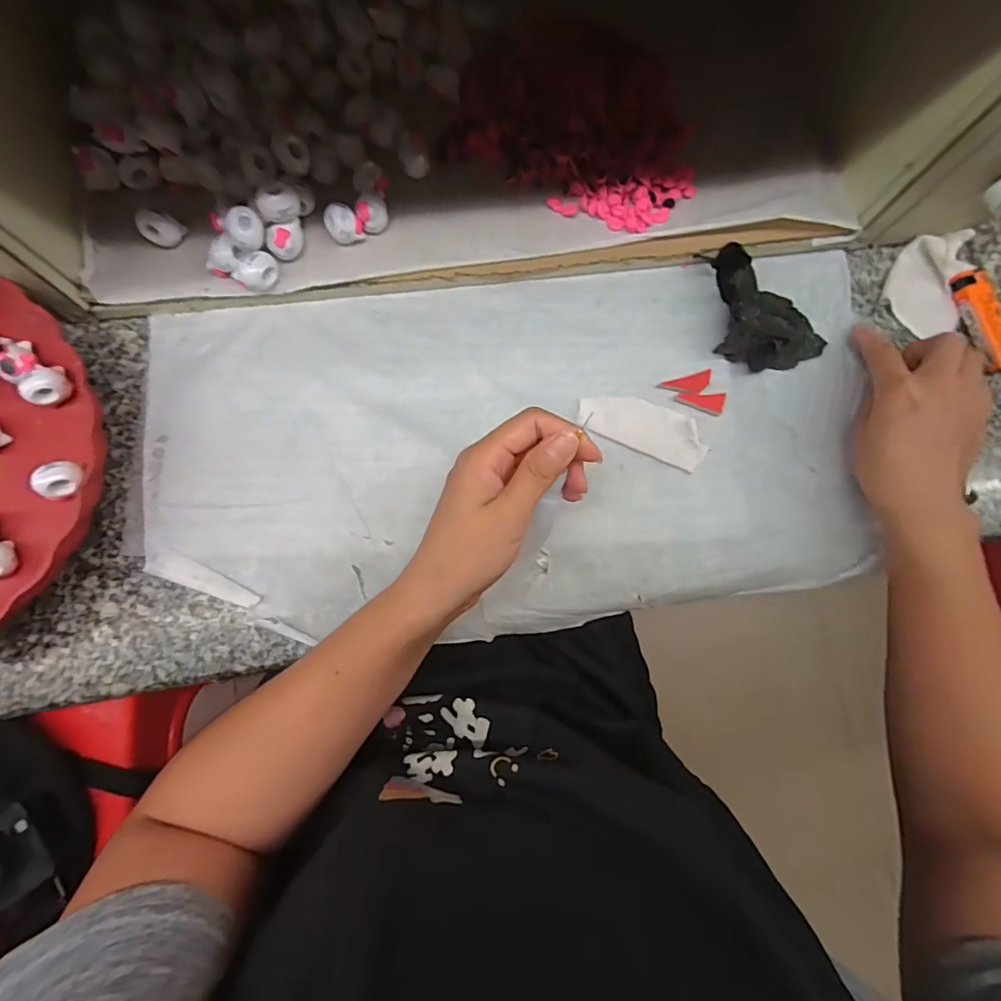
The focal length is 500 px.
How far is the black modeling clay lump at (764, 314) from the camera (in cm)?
35.6
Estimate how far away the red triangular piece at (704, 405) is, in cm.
35.5
